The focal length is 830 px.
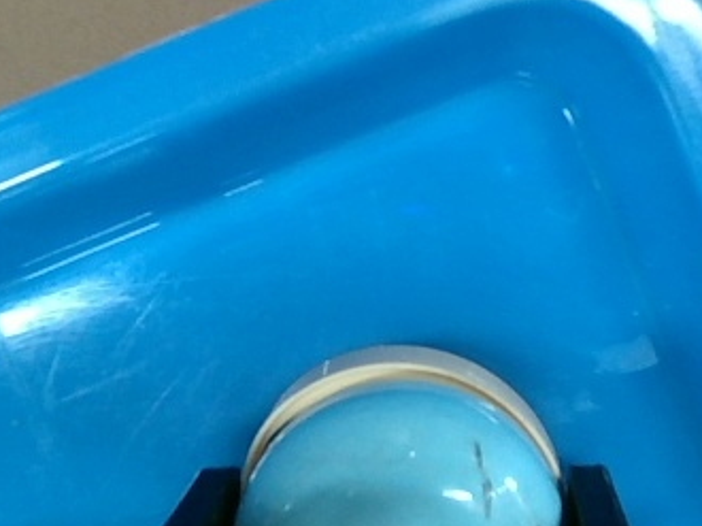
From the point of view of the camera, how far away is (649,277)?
15.3 cm

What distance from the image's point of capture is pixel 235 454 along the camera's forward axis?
170 millimetres

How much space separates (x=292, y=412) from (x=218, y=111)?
0.056 m

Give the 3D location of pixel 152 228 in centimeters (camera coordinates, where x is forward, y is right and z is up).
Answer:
(16.4, -3.8, 0.7)

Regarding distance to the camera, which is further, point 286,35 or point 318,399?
point 318,399

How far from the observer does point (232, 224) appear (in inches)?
6.48

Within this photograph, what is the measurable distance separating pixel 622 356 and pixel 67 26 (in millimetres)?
127

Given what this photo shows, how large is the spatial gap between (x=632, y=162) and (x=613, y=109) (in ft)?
0.034

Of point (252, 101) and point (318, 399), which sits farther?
point (318, 399)

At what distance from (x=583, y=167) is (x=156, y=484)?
0.105 meters

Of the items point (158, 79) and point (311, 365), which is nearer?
point (158, 79)

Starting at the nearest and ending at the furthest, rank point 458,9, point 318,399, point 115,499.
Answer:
1. point 458,9
2. point 318,399
3. point 115,499

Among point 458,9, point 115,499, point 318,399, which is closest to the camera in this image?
point 458,9

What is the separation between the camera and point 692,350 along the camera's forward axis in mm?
151

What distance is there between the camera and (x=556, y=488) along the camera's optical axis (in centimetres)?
13.7

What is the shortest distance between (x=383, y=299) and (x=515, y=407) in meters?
0.034

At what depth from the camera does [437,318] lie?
16.2 cm

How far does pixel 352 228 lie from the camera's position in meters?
0.162

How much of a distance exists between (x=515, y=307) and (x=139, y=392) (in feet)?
0.249

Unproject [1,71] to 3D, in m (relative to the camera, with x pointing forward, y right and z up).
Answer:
(0.170, -0.069, 0.038)

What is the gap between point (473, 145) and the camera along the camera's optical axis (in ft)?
0.516

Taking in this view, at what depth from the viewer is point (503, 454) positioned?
0.133 m

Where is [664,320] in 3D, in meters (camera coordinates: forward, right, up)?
(0.154, 0.061, -0.011)
